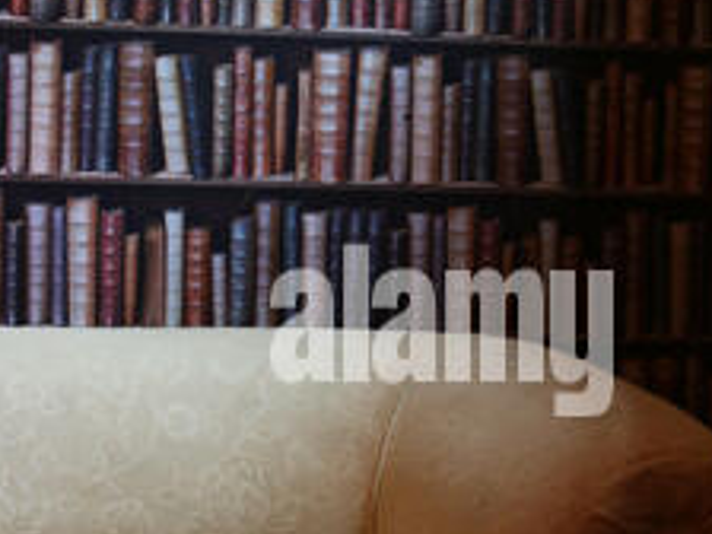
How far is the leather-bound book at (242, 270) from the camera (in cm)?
353.7
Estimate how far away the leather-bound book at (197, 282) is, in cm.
353.7
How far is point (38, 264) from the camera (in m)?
3.506
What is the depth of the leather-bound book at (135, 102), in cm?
350.6
